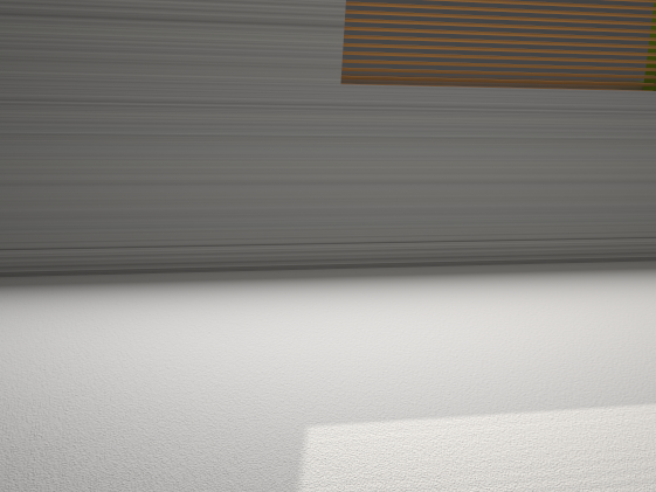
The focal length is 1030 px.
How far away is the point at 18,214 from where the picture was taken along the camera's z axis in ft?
11.1

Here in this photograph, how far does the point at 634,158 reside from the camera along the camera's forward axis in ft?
12.5

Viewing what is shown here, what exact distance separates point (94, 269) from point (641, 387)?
1.79 meters

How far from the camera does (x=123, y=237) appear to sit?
350cm

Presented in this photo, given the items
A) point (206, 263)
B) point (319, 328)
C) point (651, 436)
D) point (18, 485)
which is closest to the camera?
point (18, 485)

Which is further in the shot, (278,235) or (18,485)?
(278,235)

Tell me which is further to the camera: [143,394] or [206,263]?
[206,263]

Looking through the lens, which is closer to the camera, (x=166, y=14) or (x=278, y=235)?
(x=166, y=14)

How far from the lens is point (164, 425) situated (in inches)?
102

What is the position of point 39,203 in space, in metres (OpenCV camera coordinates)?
(-0.94, -0.14, 3.40)

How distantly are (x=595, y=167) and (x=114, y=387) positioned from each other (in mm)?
1962

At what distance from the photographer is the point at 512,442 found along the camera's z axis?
8.57ft

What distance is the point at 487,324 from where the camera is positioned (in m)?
3.30

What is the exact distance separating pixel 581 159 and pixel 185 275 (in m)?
1.49

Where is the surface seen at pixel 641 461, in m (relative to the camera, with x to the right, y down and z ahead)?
(0.76, 0.52, 2.56)

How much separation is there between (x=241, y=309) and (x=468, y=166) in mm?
982

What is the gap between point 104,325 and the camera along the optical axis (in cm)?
314

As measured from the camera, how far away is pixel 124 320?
3179 mm

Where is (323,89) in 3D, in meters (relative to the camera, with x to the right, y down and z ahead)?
(-0.02, -0.53, 3.47)

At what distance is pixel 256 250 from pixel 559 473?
1.47m

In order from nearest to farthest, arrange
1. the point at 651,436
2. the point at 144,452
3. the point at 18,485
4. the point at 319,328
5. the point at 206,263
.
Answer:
the point at 18,485, the point at 144,452, the point at 651,436, the point at 319,328, the point at 206,263

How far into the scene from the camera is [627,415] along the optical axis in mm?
2775

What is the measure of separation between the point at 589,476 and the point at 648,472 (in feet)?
0.49
